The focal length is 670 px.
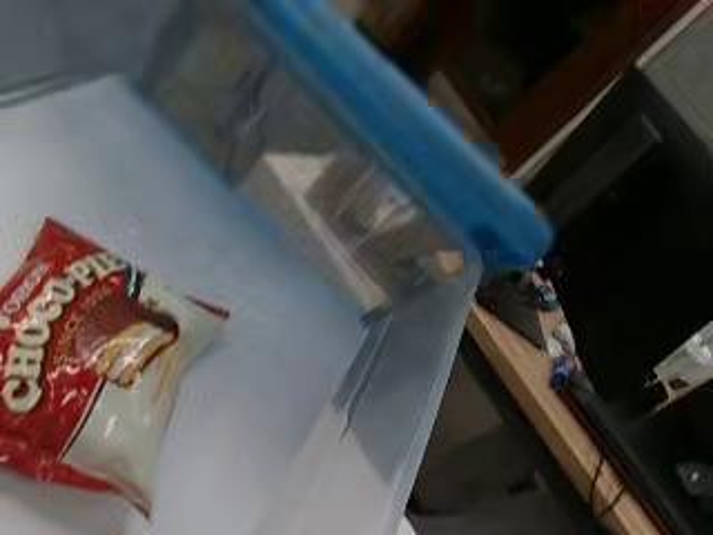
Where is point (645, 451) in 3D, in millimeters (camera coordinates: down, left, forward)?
(282, -436, 1044)

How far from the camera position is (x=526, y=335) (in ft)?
3.61

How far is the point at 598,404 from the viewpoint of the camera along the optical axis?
104.2 centimetres

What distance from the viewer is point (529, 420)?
1019 mm

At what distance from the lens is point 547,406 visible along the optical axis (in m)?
1.01

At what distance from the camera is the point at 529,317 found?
114.3 cm

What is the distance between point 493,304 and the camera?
3.552 ft

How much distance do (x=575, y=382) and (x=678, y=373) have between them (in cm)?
26.4

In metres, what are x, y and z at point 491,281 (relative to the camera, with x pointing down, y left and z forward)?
(0.024, -0.219, 1.126)

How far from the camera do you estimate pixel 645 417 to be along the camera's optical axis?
1114mm

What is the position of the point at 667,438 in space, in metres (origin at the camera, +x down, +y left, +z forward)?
(0.281, -0.505, 1.121)

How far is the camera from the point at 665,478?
1.03m

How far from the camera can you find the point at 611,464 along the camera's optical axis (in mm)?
1021

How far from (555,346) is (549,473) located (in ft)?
0.75
